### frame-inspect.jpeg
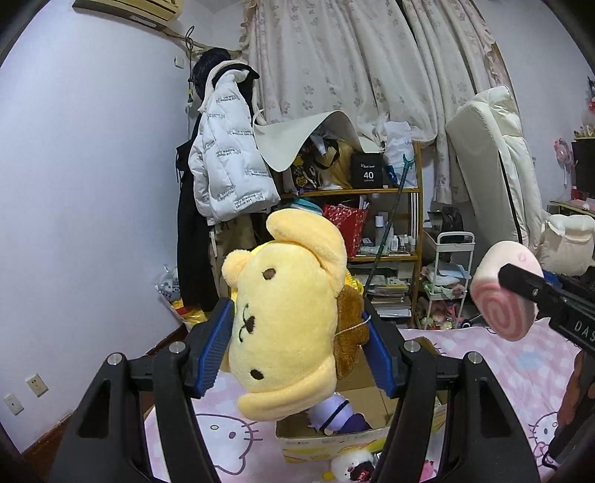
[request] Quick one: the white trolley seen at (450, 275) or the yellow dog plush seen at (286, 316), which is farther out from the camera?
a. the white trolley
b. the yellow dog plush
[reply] a
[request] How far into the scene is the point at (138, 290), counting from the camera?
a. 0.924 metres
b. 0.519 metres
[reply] a
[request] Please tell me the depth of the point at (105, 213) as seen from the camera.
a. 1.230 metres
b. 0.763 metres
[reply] b
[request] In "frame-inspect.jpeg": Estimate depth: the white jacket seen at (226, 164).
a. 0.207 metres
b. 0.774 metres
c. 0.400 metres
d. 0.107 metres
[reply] b
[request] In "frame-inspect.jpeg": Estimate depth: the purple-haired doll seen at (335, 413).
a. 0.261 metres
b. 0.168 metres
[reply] a
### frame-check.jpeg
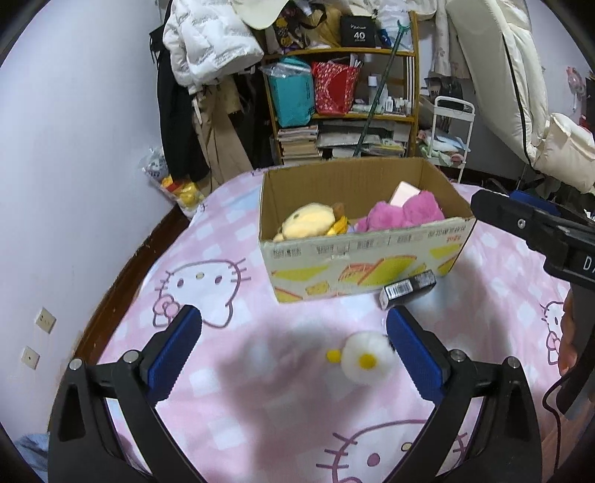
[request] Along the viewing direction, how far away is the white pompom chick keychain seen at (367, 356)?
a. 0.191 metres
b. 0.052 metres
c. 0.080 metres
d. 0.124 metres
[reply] a
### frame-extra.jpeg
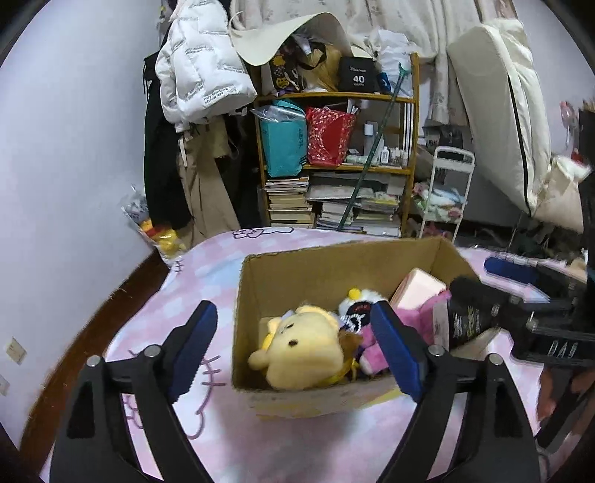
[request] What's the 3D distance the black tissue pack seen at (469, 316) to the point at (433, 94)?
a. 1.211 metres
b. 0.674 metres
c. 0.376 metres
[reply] a
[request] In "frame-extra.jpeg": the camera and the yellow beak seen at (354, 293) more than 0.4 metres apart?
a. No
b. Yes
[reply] a
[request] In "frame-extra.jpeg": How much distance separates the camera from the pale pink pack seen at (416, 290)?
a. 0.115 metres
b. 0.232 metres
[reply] b
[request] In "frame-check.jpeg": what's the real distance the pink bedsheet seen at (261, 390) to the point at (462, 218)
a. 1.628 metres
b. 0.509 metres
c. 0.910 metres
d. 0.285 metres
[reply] d
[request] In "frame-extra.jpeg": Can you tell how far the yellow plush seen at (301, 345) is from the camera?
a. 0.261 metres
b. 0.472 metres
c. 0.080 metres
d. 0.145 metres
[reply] d
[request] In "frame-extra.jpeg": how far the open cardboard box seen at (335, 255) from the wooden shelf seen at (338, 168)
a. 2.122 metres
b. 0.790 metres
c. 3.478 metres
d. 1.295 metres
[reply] b
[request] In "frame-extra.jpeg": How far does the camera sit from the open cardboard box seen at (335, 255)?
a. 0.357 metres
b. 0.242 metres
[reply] b
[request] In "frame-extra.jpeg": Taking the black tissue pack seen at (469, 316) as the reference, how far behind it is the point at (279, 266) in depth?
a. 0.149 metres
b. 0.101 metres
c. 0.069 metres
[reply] b
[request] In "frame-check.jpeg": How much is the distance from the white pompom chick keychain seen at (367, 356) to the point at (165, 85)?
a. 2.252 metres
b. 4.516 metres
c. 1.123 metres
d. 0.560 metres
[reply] c
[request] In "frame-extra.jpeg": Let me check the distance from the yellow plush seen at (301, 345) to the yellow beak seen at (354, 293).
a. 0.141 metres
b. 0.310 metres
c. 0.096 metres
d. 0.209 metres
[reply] a
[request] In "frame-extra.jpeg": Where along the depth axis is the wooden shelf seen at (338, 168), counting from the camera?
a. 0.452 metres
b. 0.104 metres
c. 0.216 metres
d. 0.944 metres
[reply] d
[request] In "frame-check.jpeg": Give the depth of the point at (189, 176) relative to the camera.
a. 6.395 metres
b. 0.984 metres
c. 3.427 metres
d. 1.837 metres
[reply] b
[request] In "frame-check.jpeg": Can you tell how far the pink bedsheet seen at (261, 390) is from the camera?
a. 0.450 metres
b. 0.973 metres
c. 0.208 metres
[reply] c
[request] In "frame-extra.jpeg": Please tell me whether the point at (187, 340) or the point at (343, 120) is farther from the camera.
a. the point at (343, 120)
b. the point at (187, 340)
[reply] a
